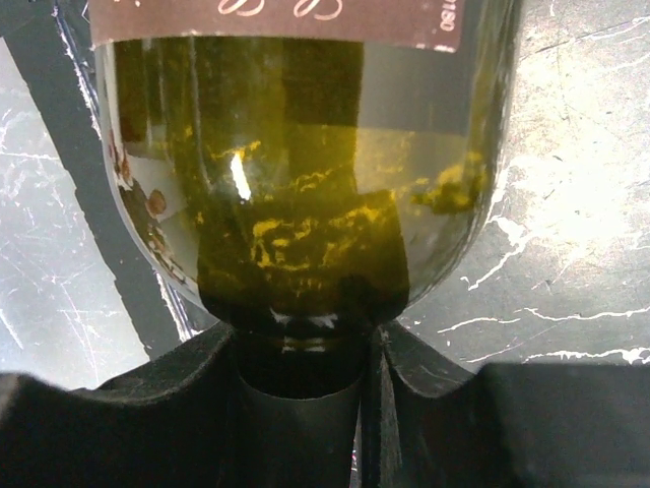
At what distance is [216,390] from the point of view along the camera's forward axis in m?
0.09

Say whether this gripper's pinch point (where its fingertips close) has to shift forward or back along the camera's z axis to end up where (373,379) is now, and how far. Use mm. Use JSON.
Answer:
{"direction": "back", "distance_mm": 50}

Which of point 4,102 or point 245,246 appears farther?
point 4,102

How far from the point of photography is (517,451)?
34 mm

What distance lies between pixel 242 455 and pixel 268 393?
0.02 meters

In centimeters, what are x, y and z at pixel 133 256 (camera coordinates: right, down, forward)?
(-15.9, 1.1, 36.8)

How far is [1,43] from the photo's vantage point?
340 mm

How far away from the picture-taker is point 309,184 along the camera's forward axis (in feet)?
0.23

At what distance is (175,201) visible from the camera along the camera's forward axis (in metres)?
0.08

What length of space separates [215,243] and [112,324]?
1.229 feet

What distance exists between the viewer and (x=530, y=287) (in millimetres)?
275

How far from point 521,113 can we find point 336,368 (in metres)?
0.21

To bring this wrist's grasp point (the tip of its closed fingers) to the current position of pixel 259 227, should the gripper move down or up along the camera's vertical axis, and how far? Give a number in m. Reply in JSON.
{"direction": "up", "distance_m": 0.022}

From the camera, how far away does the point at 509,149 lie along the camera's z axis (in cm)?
25.3

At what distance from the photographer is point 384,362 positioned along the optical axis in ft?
0.28

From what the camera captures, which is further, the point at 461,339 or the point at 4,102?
the point at 4,102

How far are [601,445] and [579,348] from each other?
291 millimetres

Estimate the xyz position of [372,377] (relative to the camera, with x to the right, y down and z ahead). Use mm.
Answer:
(11, 30, 100)

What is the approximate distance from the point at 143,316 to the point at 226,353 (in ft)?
1.06

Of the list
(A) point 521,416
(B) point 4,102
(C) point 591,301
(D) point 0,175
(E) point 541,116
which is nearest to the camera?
(A) point 521,416

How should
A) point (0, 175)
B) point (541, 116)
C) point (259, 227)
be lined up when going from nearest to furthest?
point (259, 227)
point (541, 116)
point (0, 175)

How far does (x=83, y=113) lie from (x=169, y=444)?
34.5 cm

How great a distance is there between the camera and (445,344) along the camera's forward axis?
1.003 ft

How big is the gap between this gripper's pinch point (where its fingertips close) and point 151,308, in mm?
274

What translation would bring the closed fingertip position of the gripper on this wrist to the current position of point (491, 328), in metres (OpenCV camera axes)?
(0.116, 0.038, 0.143)

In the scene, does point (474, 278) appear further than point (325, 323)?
Yes

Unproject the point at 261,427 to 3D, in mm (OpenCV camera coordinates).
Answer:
(-15, 45, 107)
